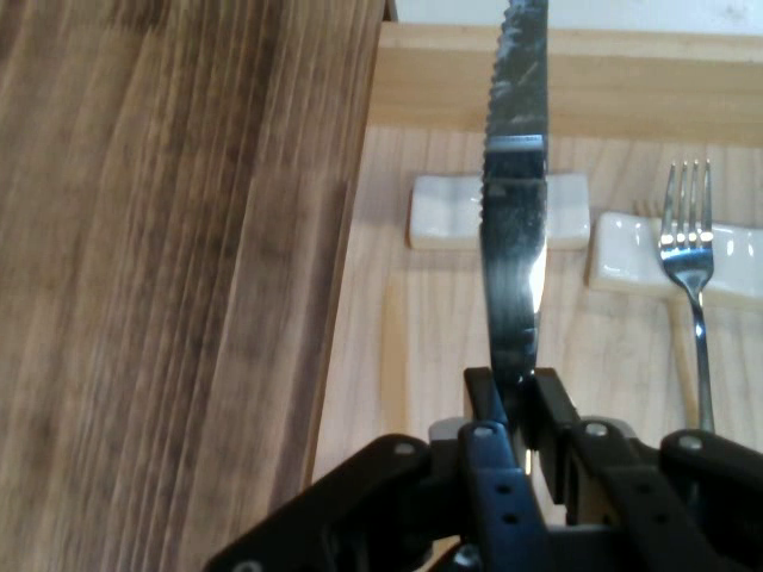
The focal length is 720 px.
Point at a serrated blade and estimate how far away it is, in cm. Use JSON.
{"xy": [513, 231], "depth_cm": 15.8}
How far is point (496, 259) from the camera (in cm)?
16.1
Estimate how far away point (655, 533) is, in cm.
9.8
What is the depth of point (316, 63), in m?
0.37
